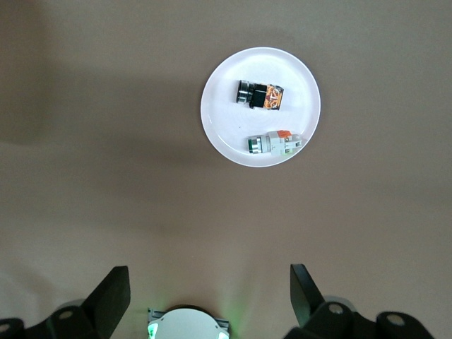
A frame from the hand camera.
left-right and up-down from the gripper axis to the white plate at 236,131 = right by 29mm; up by 91mm
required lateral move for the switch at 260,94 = right
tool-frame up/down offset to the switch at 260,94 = up by 143mm
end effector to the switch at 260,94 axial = 253mm
